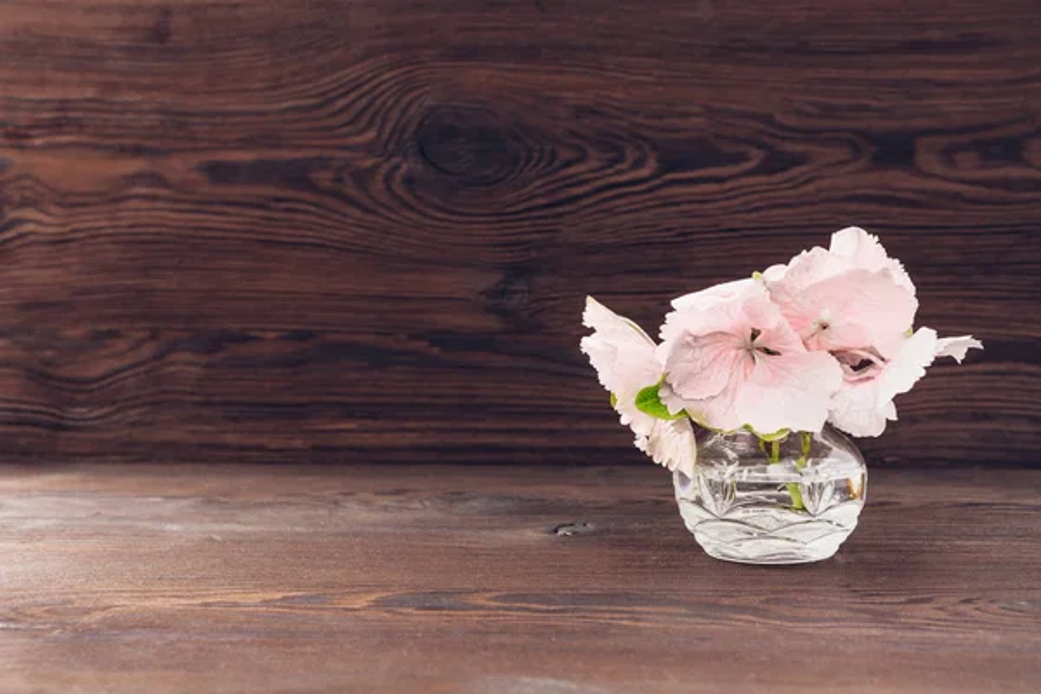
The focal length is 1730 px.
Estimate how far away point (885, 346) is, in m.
0.51
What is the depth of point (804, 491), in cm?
53.9
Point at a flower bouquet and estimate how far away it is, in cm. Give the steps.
Location: (772, 394)
Endpoints: (675, 477), (908, 276)
Apparent span = √((908 - 675)² + (477 - 276)²) = 308 px
True span ≈ 9.2 cm
Distance = focal length × true span / apparent span = 1730 × 9.2 / 308 = 51.7 cm
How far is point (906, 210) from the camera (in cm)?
71.6
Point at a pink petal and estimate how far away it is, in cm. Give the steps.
Location: (854, 313)
Endpoints: (786, 316), (916, 307)
Apparent span = √((916 - 786)² + (316 - 307)²) = 130 px
True span ≈ 3.8 cm
Distance = focal length × true span / apparent span = 1730 × 3.8 / 130 = 50.6 cm
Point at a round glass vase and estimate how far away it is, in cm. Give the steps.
Location: (772, 495)
Endpoints: (677, 502), (866, 488)
Apparent span = √((866 - 677)² + (502 - 488)²) = 190 px
True span ≈ 6.0 cm
Distance = focal length × true span / apparent span = 1730 × 6.0 / 190 = 54.6 cm
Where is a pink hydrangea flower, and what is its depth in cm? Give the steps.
Location: (743, 363)
Endpoints: (665, 325), (828, 406)
Apparent span = √((828 - 665)² + (406 - 325)²) = 182 px
True span ≈ 5.3 cm
Distance = focal length × true span / apparent span = 1730 × 5.3 / 182 = 50.4 cm
